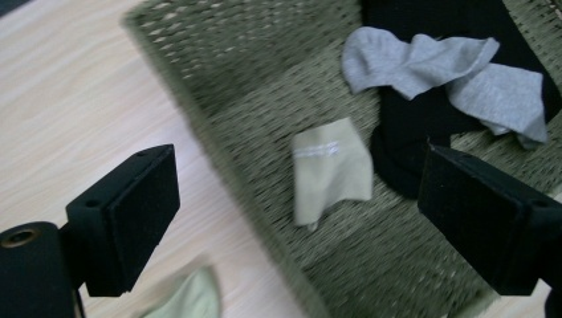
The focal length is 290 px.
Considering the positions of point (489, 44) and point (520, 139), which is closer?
point (489, 44)

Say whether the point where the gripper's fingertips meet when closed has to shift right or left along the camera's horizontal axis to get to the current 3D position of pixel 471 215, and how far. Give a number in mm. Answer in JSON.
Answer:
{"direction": "right", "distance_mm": 42}

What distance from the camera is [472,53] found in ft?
0.902

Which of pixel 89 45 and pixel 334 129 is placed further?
pixel 89 45

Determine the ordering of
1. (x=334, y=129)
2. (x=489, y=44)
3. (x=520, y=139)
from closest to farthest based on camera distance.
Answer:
(x=334, y=129) → (x=489, y=44) → (x=520, y=139)

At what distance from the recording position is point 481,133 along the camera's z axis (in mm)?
287

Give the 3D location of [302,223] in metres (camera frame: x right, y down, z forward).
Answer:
(0.019, 0.055, 0.247)

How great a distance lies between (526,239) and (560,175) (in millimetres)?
296

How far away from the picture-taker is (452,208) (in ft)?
0.276

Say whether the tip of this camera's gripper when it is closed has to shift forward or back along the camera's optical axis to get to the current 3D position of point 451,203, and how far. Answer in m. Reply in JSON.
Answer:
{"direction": "back", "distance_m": 0.027}

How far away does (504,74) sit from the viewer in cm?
27.5

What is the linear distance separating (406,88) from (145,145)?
260 millimetres

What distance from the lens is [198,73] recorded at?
0.274 m

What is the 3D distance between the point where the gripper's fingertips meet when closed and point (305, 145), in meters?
0.128

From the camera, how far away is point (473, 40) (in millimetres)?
287

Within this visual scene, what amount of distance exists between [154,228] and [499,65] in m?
0.340

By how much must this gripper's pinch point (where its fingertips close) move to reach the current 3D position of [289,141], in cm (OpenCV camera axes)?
(-0.2, -2.0, 17.2)

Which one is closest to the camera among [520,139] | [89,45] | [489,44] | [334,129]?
[334,129]

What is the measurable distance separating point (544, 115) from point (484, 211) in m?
0.282

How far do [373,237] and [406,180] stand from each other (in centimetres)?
6.2

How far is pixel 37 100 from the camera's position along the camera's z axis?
29.4cm

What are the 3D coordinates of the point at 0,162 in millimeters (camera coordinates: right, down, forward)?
(-278, 3, 283)

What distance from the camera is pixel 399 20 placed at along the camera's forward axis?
0.298 m

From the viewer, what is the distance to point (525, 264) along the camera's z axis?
65 mm

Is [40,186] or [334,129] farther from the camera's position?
[40,186]

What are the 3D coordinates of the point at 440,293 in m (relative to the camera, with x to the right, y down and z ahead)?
(0.103, 0.087, 0.184)

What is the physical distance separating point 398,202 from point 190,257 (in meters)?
0.205
